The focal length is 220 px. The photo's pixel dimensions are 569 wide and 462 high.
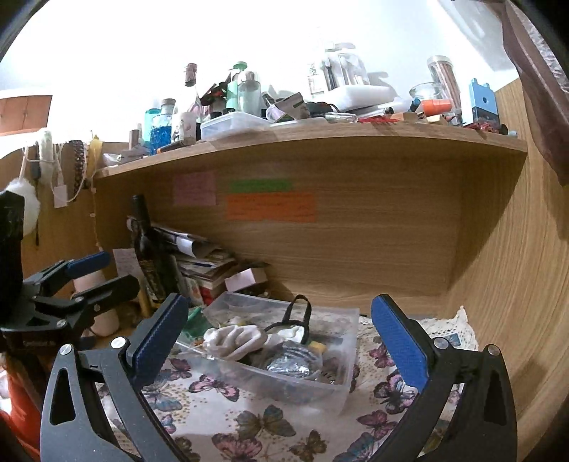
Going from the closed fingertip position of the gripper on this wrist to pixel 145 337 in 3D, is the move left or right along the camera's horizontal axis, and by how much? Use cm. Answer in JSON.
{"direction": "left", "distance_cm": 5.4}

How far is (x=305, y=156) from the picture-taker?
379mm

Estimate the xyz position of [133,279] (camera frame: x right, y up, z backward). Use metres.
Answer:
(-0.103, -0.031, -0.128)

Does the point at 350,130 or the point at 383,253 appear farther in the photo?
the point at 383,253

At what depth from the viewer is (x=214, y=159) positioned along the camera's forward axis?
328 millimetres

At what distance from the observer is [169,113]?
309 millimetres

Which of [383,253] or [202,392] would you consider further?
[383,253]

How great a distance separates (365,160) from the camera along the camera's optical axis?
38.2 cm

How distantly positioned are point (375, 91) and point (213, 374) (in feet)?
1.54

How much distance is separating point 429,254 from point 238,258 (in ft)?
1.44

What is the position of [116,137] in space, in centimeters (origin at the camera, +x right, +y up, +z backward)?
(-58.7, 35.6, -56.9)

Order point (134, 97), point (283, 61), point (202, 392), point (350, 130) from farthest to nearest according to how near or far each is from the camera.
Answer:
point (134, 97), point (283, 61), point (202, 392), point (350, 130)

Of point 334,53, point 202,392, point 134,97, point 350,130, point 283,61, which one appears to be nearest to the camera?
point 350,130

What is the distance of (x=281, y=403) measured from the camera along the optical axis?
0.784 feet

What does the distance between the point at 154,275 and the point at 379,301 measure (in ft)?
1.37

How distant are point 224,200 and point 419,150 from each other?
0.42 m

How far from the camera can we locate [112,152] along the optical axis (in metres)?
0.39

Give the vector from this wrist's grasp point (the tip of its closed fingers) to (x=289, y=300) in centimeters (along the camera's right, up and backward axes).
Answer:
(2.3, -11.7, -38.2)

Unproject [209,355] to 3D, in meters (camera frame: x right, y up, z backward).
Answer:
(-0.084, -0.143, -0.226)

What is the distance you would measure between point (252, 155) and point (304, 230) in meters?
0.20

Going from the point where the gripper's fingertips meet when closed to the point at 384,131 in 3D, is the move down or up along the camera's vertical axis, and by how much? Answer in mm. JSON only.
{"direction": "up", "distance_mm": 139}

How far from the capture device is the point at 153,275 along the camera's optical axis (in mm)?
383

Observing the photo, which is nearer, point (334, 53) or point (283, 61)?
point (334, 53)

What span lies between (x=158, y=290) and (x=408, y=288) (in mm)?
528

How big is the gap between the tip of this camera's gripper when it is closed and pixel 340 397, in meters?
0.18

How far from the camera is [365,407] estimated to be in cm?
21.5

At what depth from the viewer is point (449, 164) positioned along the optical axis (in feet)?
1.04
